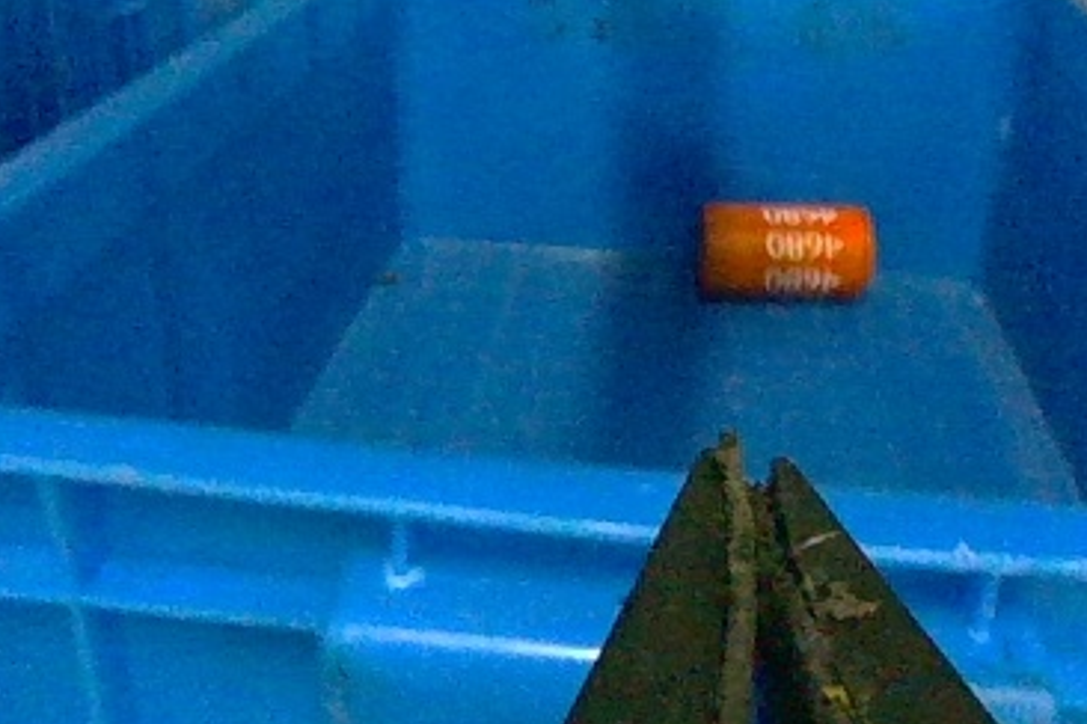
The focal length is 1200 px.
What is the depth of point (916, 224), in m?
0.575
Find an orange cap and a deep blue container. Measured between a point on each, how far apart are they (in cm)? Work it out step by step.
Orange cap: pixel (764, 250), depth ~ 53.8 cm
Deep blue container: pixel (215, 476), depth ~ 16.6 cm
Difference across the image ~ 13.0 cm
Depth difference = 53.8 - 16.6 = 37.2 cm
Total distance = sqrt(difference across the image**2 + depth difference**2) = sqrt(13.0**2 + 37.2**2) = 39.4 cm
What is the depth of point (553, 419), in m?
0.479
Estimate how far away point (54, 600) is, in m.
0.180
